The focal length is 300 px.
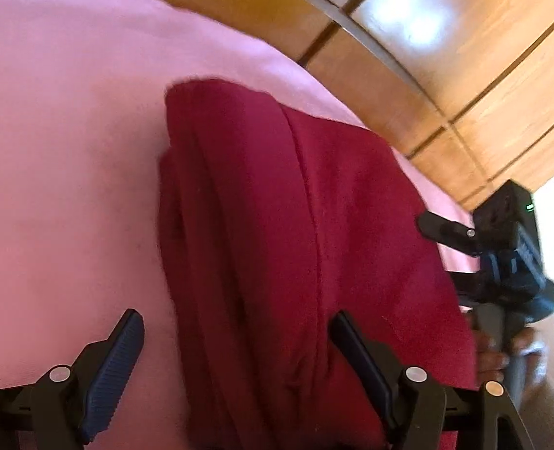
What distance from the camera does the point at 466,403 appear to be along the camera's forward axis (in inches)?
2.62

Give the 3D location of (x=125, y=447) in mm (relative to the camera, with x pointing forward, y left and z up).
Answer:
(77, 52, -81)

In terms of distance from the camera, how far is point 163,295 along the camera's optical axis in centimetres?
12.3

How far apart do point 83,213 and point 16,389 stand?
0.281ft

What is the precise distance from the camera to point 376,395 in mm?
73

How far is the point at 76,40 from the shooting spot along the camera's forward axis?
7.01 inches

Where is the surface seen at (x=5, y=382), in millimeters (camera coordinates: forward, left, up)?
(61, 93, -55)

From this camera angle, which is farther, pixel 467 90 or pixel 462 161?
pixel 462 161

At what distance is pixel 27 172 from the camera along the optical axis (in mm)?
106

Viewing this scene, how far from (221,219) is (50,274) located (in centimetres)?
7.4

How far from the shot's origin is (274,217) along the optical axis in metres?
0.11

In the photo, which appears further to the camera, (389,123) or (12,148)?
(389,123)

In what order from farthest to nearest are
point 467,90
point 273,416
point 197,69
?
point 467,90 > point 197,69 > point 273,416

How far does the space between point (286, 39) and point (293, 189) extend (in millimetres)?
399

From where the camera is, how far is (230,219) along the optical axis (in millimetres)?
106

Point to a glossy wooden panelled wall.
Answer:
(432, 10)

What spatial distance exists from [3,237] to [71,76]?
0.434 feet

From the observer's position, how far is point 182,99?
5.45 inches

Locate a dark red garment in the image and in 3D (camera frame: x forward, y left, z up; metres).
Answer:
(296,253), at (0.106, -0.007, -0.010)
